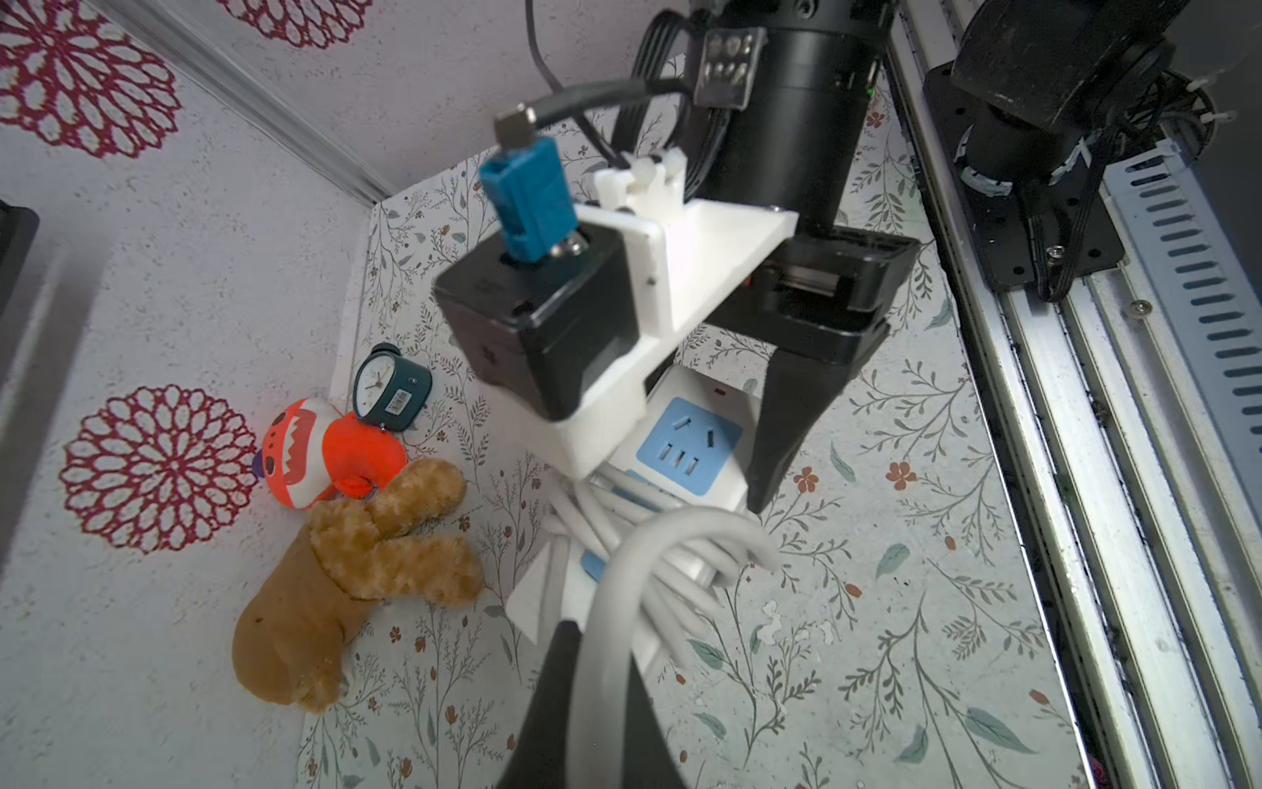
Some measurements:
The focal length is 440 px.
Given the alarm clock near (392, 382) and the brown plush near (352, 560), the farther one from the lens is the alarm clock.
